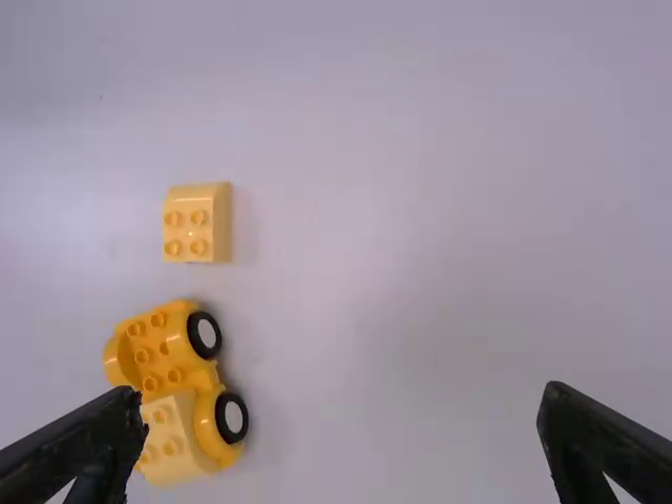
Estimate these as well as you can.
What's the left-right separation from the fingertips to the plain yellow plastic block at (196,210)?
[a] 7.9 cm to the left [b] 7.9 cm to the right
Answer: a
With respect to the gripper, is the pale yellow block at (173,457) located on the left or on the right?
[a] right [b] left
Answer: b
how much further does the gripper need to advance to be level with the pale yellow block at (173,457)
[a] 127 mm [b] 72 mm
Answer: b
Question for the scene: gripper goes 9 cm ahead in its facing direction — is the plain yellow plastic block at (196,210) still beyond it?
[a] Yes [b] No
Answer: a
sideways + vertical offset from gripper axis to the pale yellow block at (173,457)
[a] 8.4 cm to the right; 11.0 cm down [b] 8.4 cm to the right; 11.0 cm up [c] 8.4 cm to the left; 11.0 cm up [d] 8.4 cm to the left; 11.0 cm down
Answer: d
